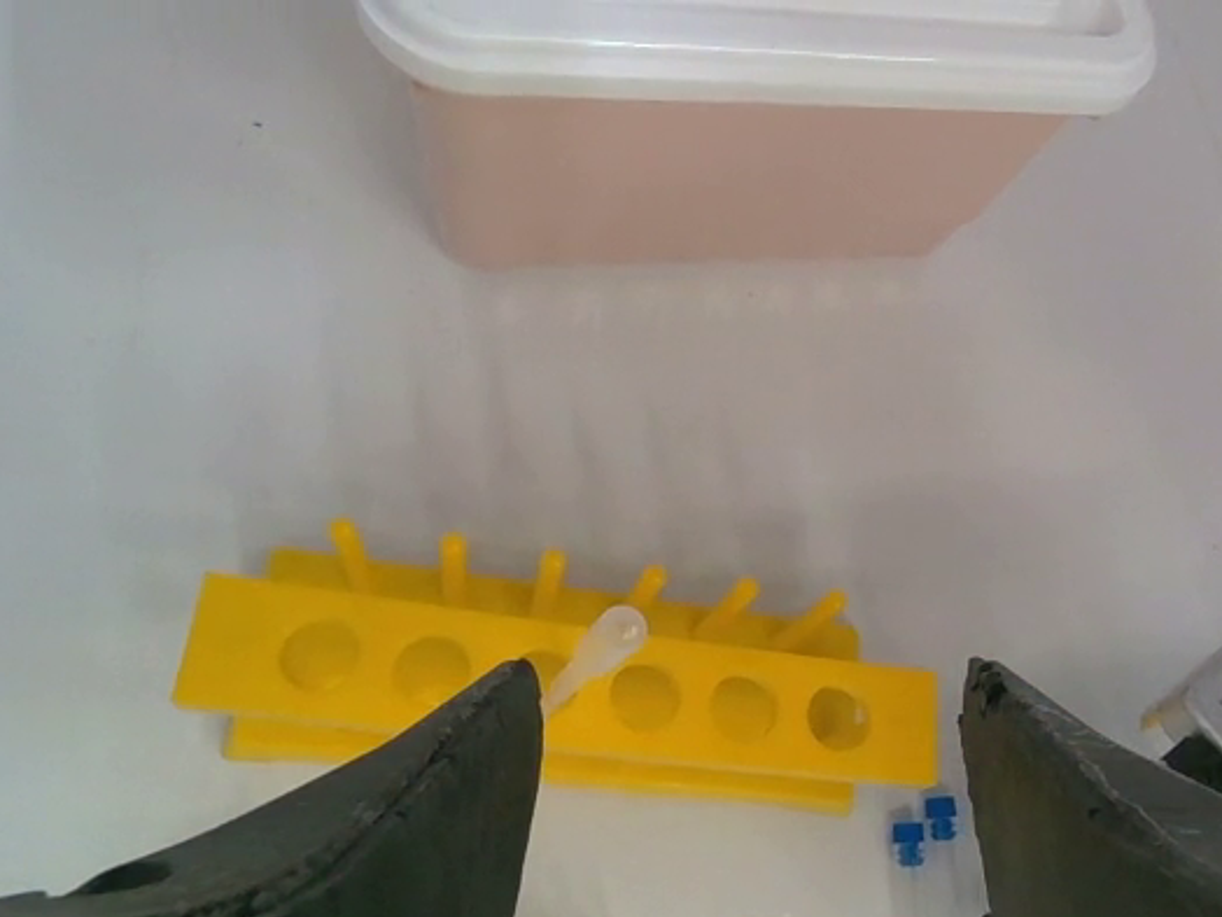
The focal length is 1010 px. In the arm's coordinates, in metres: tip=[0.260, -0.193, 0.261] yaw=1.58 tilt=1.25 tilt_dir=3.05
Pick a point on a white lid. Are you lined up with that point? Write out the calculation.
White lid: at (1034, 57)
Going straight down, the gripper lands at: (559, 838)
Offset right in the image ~ 0.134 m
Offset up in the image ~ 0.262 m
Image right, in the arm's axes = (cos(yaw), sin(yaw)) = (cos(1.58), sin(1.58)) = (-0.009, 1.000)
Image up, in the arm's axes = (-sin(yaw), cos(yaw)) = (-1.000, -0.009)
Move = offset right * image right + offset up * image up = 0.134 * (-0.009, 1.000) + 0.262 * (-1.000, -0.009) = (-0.263, 0.132) m
Goal = tip + move = (0.260, -0.193) + (-0.263, 0.132) = (-0.003, -0.061) m
Length of the move = sqrt((-0.263)**2 + 0.132**2) = 0.294 m
Lined up (within 0.02 m)? 0.294 >= 0.02, so no
